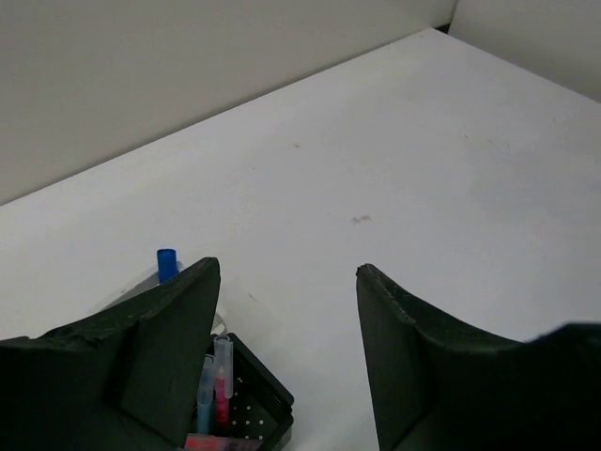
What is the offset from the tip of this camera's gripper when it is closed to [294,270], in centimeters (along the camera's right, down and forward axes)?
(-0.1, 3.1, 28.3)

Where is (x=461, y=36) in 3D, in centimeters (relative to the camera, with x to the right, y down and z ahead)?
(38.4, -46.0, 87.2)

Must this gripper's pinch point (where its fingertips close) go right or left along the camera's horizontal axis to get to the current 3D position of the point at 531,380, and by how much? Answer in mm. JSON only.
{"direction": "right", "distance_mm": 32}

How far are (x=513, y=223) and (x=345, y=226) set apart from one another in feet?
0.741

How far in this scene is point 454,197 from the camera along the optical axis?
0.512m

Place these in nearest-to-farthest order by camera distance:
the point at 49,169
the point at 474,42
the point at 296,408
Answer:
1. the point at 296,408
2. the point at 49,169
3. the point at 474,42

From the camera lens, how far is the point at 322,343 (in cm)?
37.8

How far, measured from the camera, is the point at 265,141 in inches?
22.65

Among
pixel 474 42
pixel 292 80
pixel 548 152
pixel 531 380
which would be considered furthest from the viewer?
pixel 474 42

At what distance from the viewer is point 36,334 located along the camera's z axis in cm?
37.4

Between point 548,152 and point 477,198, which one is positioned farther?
point 548,152

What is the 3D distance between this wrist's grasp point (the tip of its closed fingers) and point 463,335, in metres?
0.084

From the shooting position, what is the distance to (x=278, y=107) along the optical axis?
2.072 feet

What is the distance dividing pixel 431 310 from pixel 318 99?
61.1 centimetres

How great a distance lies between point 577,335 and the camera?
35 millimetres

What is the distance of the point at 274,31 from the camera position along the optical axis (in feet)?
1.908

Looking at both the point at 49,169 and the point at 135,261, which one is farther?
the point at 49,169

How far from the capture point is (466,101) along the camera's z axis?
2.184 feet

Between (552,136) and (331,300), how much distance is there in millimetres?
491

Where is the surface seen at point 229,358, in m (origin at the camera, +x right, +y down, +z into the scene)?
(-0.051, 0.093, 0.263)

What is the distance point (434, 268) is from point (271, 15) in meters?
0.442

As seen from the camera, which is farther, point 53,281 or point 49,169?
point 49,169

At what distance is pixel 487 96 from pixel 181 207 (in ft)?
1.910

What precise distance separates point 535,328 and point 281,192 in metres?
0.342

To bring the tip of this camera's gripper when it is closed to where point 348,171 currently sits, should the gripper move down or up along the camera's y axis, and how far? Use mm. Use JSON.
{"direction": "up", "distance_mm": 100}

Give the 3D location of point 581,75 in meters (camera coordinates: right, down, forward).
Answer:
(0.559, -0.304, 0.725)

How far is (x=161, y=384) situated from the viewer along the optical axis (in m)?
0.092
